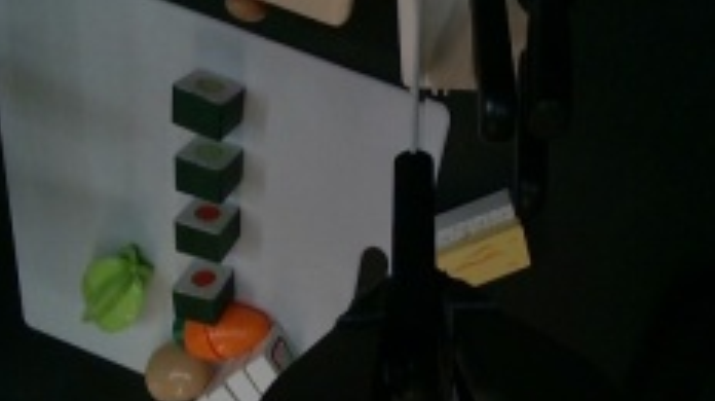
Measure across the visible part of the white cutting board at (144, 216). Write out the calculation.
Real size: about 28.6 cm
Edge pixels: (95, 351), (218, 21)
Size in the image = sqrt((218 - 95)^2 + (351 - 21)^2) = 352 px
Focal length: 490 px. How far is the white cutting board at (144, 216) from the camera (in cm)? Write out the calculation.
Distance from the camera = focal length * real size / size in the image = 490 * 28.6 / 352 = 39.8 cm
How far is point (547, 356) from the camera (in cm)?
8.9
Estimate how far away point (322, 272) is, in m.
0.393
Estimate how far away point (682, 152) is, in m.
0.315
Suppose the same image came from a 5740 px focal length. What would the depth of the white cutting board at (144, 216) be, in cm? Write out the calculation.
Distance from the camera = focal length * real size / size in the image = 5740 * 28.6 / 352 = 466.4 cm
